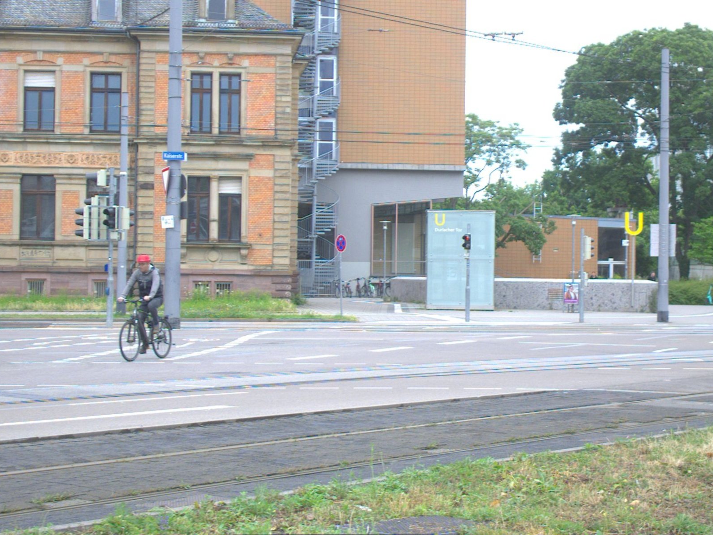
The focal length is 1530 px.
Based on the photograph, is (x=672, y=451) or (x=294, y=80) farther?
(x=294, y=80)

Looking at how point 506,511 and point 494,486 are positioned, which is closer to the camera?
point 506,511

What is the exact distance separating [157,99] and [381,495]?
52.2 m

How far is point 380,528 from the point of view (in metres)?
7.90

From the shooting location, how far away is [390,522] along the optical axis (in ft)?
27.3

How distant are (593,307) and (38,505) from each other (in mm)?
48271

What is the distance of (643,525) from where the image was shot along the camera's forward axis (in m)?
8.22

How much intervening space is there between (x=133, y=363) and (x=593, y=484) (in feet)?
54.6

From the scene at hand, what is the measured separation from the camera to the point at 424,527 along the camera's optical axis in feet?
26.4

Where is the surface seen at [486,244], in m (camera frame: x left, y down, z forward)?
(-5.42, -0.95, 63.96)

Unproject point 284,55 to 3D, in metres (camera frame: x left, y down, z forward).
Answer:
(2.86, -8.35, 60.46)

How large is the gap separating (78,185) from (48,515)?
52.4m

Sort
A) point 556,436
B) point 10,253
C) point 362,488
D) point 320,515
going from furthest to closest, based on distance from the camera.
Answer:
1. point 10,253
2. point 556,436
3. point 362,488
4. point 320,515

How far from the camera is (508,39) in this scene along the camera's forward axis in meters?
26.0

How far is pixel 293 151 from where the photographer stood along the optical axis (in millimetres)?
60490

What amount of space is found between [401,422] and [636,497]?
228 inches

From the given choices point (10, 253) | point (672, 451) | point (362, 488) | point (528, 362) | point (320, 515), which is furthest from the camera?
point (10, 253)

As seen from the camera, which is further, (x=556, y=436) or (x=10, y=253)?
(x=10, y=253)

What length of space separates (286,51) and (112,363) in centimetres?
3617

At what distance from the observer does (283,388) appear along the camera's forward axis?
19655mm

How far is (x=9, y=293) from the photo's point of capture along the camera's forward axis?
60.0 meters

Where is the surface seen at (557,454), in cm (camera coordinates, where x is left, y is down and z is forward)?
(-148, 137, 1130)

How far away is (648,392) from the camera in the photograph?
1946cm
